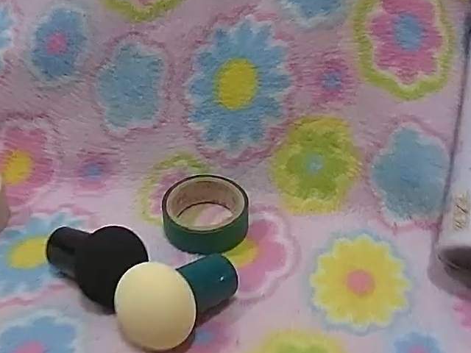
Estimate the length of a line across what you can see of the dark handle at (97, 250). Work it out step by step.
True size ~ 3.4 cm
Edge pixels: (74, 284), (116, 225)
Apparent size = sqrt((116 - 74)**2 + (284 - 225)**2) = 72 px
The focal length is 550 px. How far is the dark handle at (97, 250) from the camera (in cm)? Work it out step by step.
Depth = focal length * true size / apparent size = 550 * 3.4 / 72 = 26.0 cm
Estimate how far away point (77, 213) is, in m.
0.323
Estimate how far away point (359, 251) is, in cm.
29.1
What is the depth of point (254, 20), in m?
0.301
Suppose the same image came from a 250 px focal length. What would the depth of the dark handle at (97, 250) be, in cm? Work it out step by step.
Depth = focal length * true size / apparent size = 250 * 3.4 / 72 = 11.8 cm
